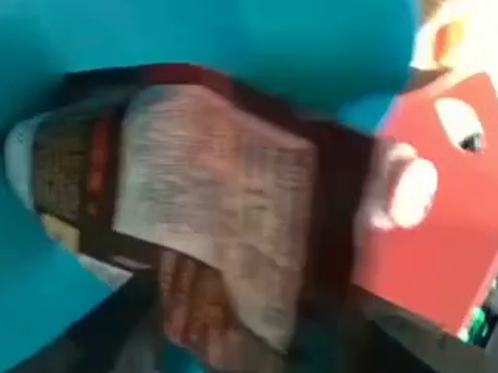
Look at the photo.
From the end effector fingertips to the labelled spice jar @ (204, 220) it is 1.8 cm.
